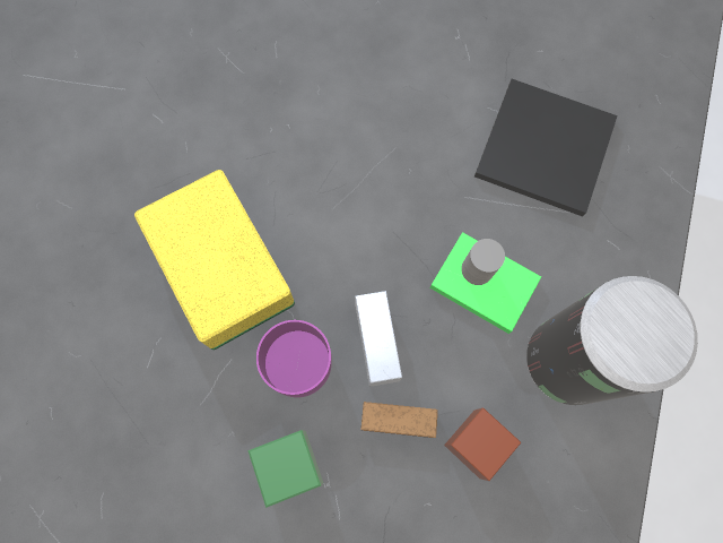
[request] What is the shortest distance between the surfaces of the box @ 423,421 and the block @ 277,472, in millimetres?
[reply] 37 mm
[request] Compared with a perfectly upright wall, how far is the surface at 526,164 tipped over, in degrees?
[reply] 90°
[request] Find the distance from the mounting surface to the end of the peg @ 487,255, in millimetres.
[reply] 37 mm
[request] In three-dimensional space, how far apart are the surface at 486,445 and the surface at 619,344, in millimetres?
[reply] 119 mm
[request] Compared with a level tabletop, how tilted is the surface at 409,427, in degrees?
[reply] 0°
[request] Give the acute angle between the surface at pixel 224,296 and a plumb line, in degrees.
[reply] 90°
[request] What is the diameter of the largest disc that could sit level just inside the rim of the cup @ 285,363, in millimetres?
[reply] 48 mm
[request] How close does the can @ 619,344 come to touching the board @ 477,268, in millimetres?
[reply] 15 mm
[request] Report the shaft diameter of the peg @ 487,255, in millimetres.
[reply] 24 mm
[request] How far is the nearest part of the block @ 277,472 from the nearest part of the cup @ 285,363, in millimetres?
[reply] 23 mm
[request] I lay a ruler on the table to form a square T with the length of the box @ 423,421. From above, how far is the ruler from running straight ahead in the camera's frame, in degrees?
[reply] 6°
